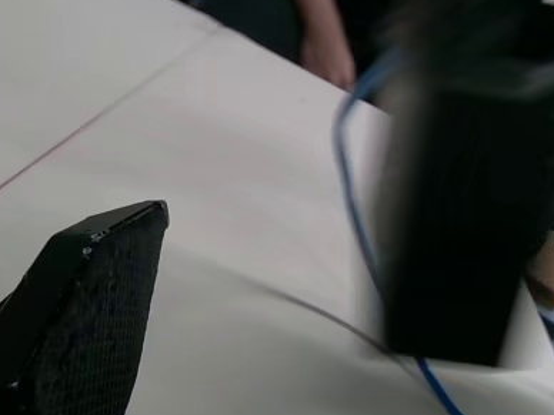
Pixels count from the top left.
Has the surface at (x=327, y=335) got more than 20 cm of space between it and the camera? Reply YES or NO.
YES.
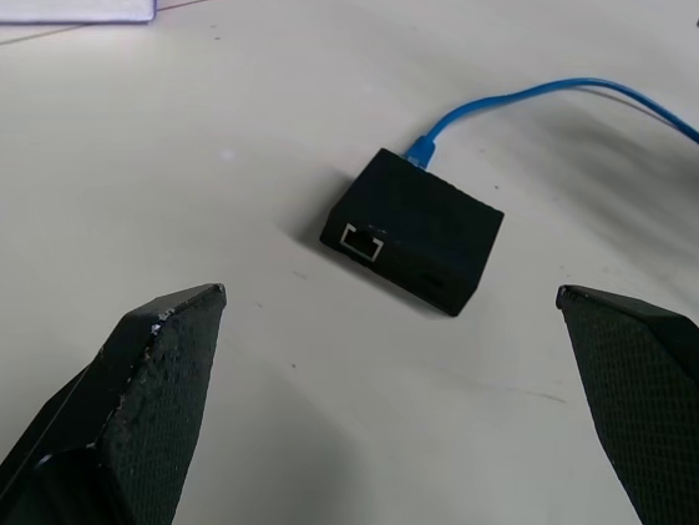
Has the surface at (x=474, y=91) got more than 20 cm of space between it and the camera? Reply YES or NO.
YES.
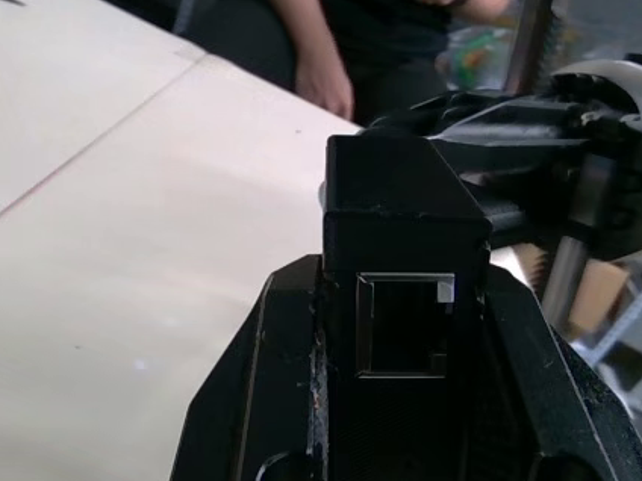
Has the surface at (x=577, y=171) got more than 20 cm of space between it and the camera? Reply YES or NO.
NO.
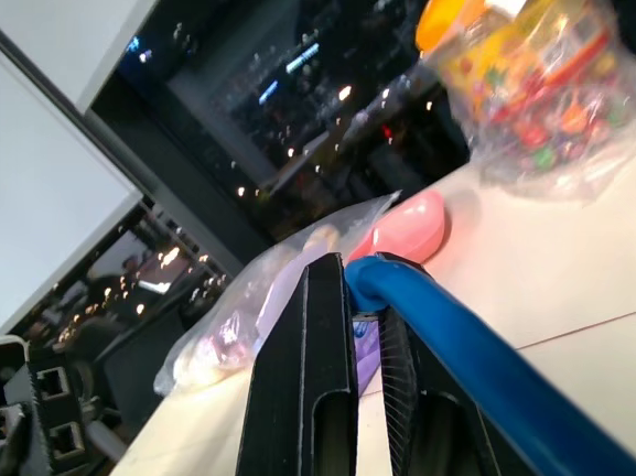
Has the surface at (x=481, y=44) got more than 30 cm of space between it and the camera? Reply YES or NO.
YES.
